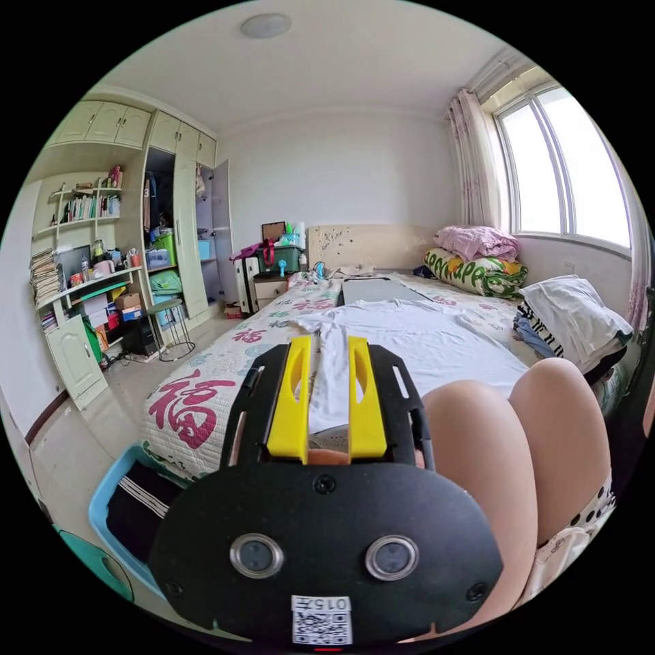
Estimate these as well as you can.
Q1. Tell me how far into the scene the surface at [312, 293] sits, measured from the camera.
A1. Its depth is about 1.91 m.

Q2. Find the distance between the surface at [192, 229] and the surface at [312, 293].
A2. Around 3.21 m, point to point.

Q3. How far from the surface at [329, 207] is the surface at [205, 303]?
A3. It's about 3.21 m.

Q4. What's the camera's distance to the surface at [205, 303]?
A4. I'd say 3.57 m.

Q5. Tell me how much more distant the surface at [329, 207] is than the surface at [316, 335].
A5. My estimate is 2.23 m.

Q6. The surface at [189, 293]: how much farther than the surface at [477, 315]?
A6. 1.97 m more distance.

